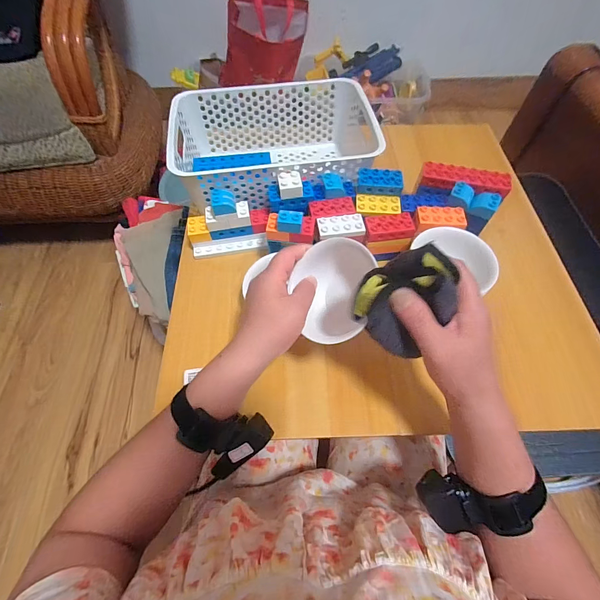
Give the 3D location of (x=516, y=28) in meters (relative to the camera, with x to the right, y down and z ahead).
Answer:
(0.968, -1.217, 1.441)

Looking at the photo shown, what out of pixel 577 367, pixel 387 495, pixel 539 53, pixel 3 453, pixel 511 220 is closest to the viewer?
pixel 387 495

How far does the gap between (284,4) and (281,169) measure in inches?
37.29

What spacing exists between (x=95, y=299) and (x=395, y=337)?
1.042 metres

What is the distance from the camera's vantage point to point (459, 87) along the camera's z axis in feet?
4.625

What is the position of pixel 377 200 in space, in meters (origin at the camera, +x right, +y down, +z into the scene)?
(0.112, -0.143, 0.466)

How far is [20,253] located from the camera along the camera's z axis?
111.2 centimetres

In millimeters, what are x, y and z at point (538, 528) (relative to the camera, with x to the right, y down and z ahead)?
(220, 211, 297)

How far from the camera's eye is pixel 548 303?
1.527ft

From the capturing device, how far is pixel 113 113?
91.0 cm

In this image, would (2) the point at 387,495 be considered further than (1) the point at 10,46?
No

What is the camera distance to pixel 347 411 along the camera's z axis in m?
0.392

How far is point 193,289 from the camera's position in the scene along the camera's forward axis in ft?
1.551

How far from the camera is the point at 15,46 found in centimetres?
91.9

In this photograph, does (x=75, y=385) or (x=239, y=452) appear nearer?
(x=239, y=452)

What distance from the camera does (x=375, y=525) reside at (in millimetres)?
281

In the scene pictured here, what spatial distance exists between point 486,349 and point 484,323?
0.075 ft

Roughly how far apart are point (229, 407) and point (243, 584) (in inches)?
5.34

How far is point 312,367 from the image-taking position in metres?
0.417

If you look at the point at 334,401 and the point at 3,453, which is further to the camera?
the point at 3,453

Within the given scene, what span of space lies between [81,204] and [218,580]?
0.968m

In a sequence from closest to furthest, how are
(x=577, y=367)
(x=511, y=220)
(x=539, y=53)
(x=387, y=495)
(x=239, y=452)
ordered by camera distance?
(x=239, y=452)
(x=387, y=495)
(x=577, y=367)
(x=511, y=220)
(x=539, y=53)

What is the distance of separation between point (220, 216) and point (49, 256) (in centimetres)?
100.5
